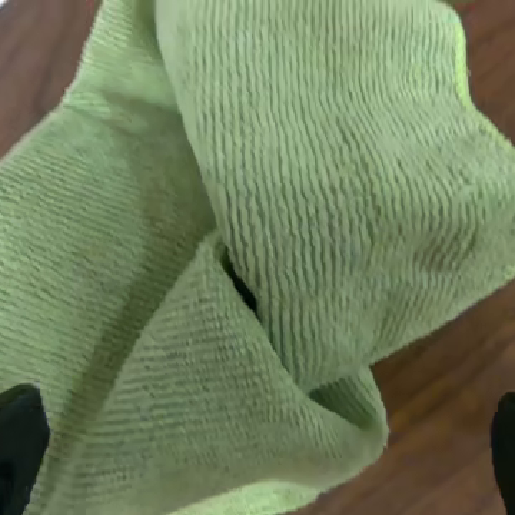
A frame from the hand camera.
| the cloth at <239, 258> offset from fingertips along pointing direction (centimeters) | 1.4 |
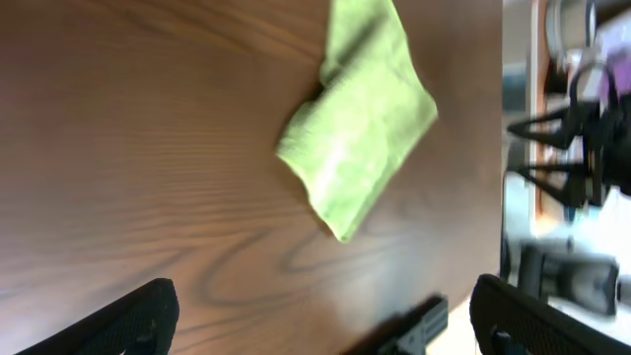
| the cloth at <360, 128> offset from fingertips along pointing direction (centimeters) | 34.1 |
